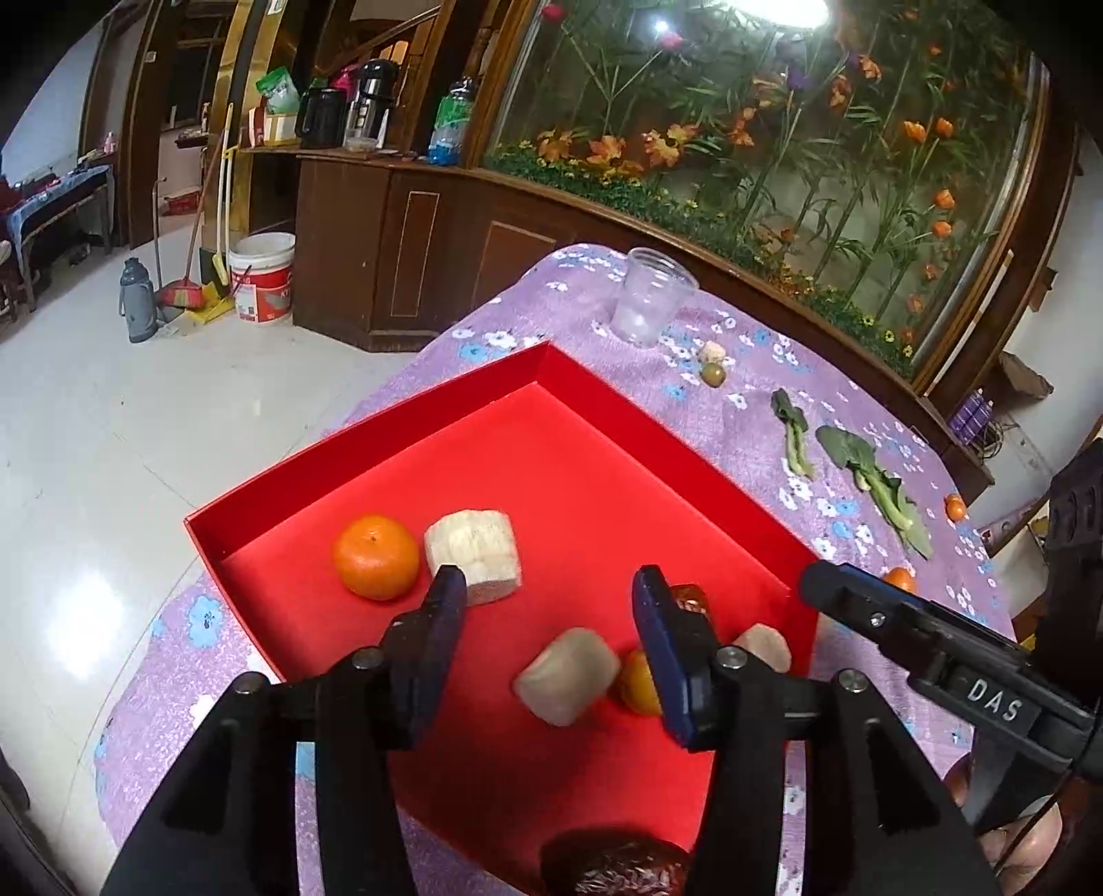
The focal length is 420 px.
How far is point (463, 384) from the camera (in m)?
0.222
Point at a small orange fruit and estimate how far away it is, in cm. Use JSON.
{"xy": [640, 683], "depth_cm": 14.6}
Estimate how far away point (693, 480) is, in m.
0.254
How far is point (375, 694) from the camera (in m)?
0.070
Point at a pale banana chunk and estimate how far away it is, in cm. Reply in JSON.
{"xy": [474, 555], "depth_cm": 15.2}
